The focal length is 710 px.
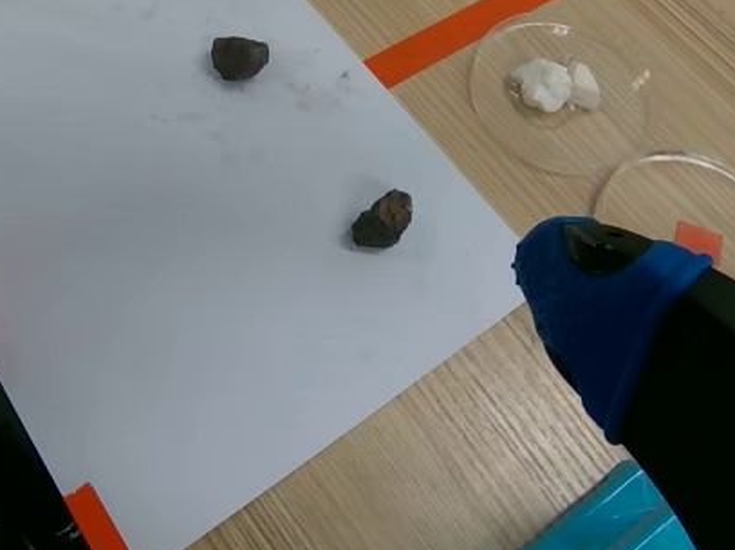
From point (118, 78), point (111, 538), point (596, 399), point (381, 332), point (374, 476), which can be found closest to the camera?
point (596, 399)

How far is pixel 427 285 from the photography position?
0.30 metres

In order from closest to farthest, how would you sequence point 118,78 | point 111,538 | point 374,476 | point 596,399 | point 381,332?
point 596,399 → point 111,538 → point 374,476 → point 381,332 → point 118,78

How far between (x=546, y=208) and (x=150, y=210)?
177mm

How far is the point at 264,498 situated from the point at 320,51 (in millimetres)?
208

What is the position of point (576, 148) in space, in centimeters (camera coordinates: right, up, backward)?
(9.9, 6.1, -34.3)

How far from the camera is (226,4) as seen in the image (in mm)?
342

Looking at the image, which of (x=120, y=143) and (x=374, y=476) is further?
(x=120, y=143)

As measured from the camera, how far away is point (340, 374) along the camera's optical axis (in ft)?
0.93

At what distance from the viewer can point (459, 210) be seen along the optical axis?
320mm

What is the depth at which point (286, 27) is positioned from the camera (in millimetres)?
342

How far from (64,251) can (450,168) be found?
174 mm

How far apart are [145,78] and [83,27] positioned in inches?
1.69

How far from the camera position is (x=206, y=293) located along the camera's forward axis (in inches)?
11.26

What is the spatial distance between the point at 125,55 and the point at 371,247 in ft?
0.49

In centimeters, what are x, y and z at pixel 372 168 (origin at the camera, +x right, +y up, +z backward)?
(0.2, 4.9, -32.1)

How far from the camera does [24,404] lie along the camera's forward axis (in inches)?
10.16

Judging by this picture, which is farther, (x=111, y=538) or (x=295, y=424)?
(x=295, y=424)

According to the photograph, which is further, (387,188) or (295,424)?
(387,188)

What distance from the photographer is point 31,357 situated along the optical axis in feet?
0.87

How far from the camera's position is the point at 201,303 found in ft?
0.93

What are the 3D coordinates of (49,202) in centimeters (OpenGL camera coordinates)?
(-13.5, 3.0, -28.8)

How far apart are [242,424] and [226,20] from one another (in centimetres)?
19.7
